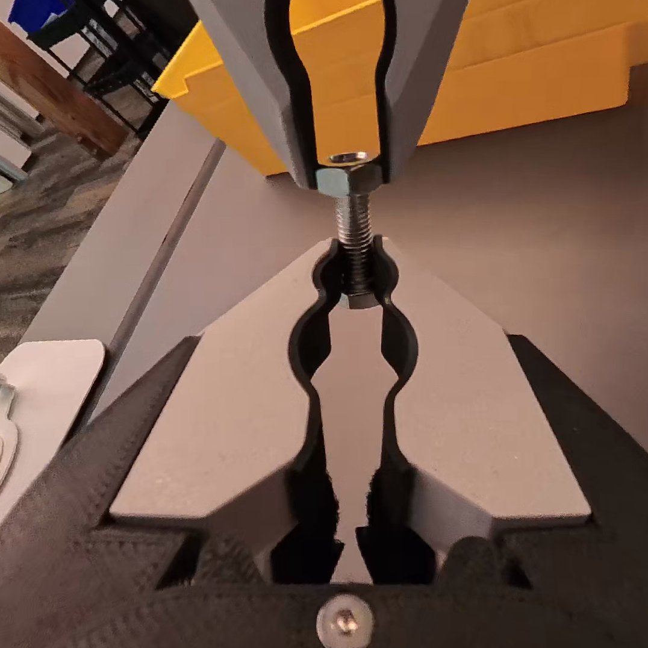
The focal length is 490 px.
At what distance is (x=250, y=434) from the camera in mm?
78

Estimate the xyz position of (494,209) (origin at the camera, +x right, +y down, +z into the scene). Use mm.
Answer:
(93, -63, 249)

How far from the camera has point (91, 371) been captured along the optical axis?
0.39 m

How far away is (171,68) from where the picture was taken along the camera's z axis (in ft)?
1.10

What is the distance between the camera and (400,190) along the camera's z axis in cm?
29.6

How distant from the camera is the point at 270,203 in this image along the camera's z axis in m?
0.37

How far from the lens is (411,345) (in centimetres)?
9.3

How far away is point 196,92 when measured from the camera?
313mm

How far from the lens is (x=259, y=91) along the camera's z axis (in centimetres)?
10.6

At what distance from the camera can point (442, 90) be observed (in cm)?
25.3

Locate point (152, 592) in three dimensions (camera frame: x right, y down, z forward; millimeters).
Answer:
(-19, 31, 61)

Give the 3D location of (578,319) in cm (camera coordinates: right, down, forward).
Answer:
(10.8, -0.3, 19.7)
